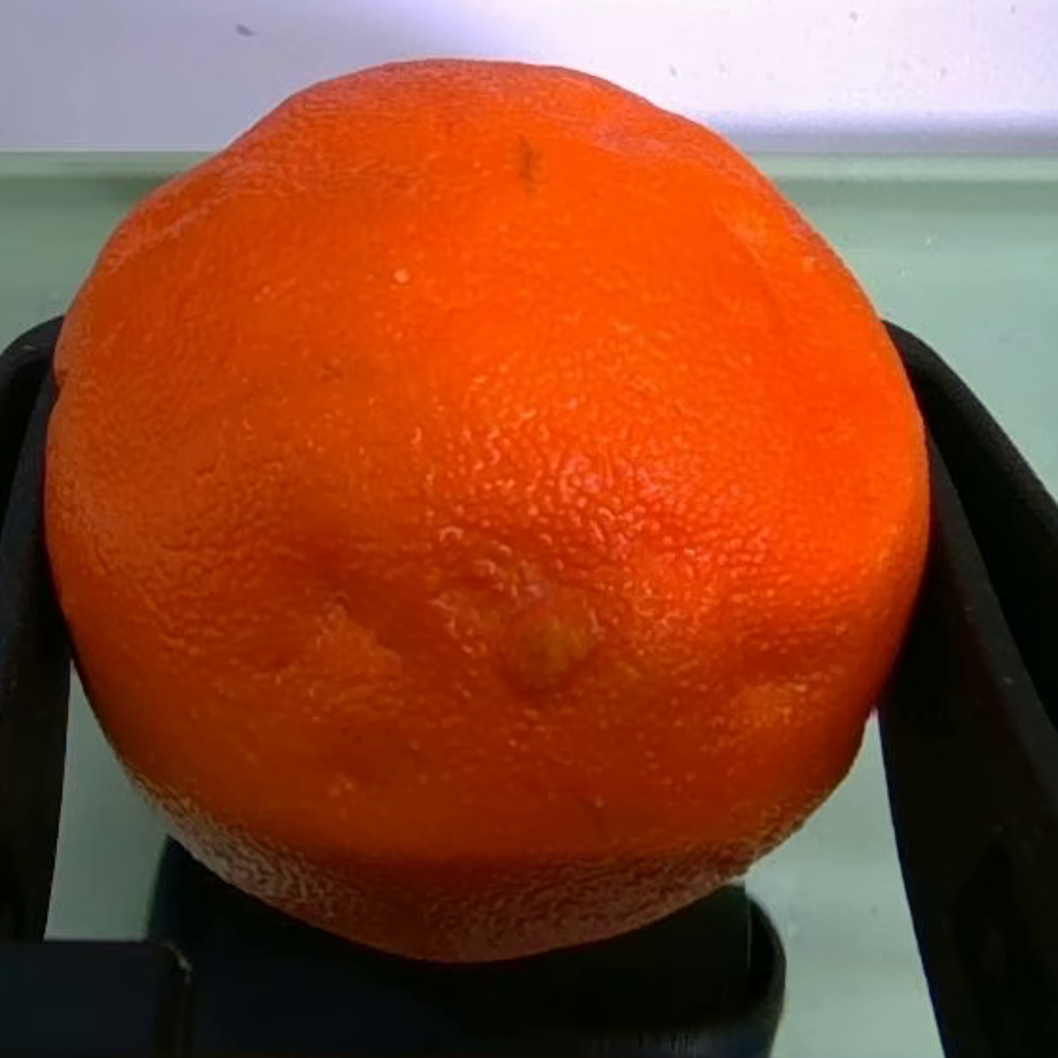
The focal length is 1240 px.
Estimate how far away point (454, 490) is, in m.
0.074
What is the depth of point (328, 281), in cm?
8.0
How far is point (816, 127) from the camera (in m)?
0.157
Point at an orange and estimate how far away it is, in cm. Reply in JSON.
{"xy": [482, 514], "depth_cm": 7.4}
